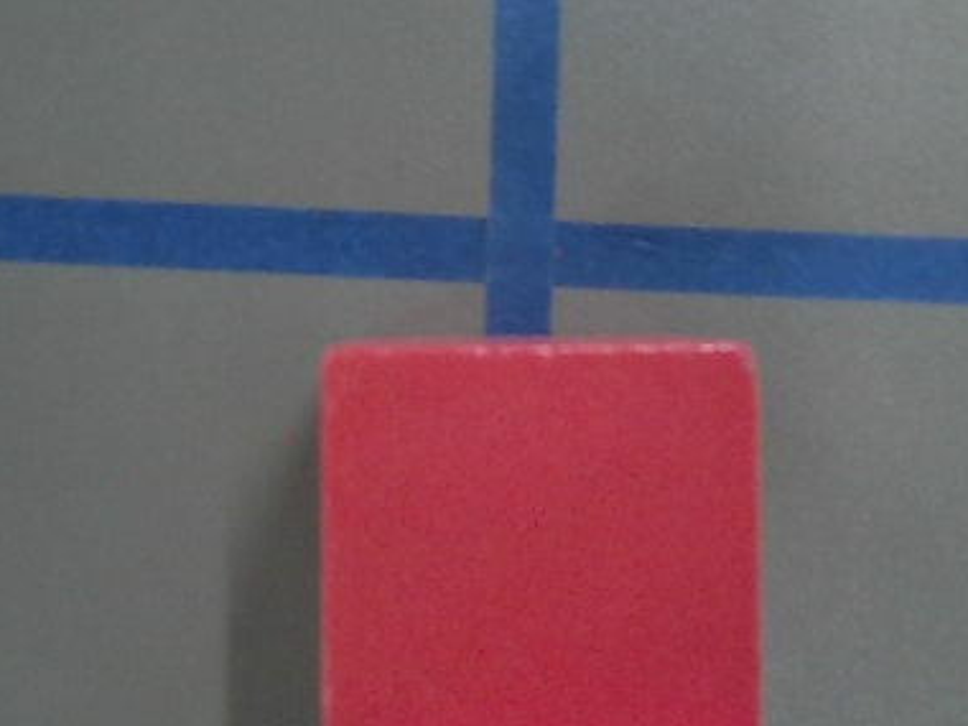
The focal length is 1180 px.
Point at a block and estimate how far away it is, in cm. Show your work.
Location: (543, 503)
Endpoints: (325, 571), (758, 566)
Size in the image = sqrt((758 - 325)^2 + (571 - 566)^2) = 433 px
Real size ≈ 5.0 cm
Distance from the camera = focal length * real size / size in the image = 1180 * 5.0 / 433 = 13.6 cm
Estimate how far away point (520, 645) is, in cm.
13.5
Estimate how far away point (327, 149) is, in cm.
18.0
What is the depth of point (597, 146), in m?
0.18
